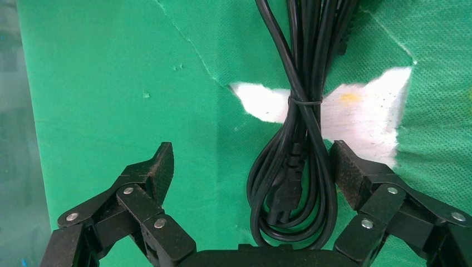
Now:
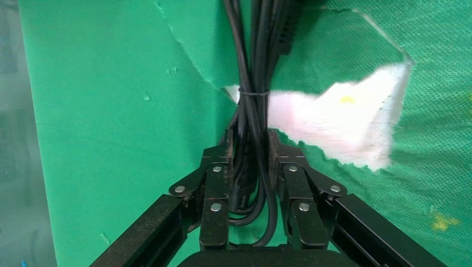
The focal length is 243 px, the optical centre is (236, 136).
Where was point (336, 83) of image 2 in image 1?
[343, 84]
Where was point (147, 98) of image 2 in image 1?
[147, 95]
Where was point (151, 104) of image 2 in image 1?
[151, 101]
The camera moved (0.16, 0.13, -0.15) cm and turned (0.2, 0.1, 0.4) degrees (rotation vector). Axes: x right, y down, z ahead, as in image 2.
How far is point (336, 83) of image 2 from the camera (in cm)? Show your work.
Match in image 1: (343, 84)
Lens distortion: small
Corrected for the turn = (343, 84) rotated by (-0.2, -0.1, -0.4) degrees = (342, 84)
Parallax in x = 342 - 336 = 6 px, too small to triangulate
Depth by eye ~ 15.3 cm
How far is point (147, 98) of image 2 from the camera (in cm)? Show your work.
Match in image 1: (147, 95)
Lens distortion: small
Corrected for the turn = (147, 95) rotated by (-0.2, -0.1, -0.4) degrees = (146, 96)
Parallax in y = 96 - 98 = -2 px, too small to triangulate
Depth by eye ~ 21.4 cm
